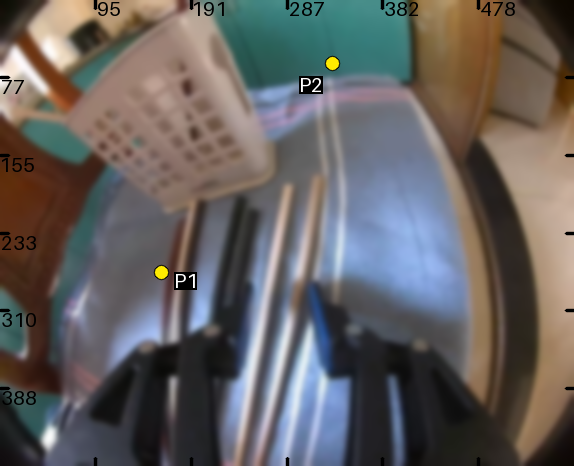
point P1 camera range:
18.1 centimeters.
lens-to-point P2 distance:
87.0 centimeters.
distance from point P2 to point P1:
119.3 centimeters.
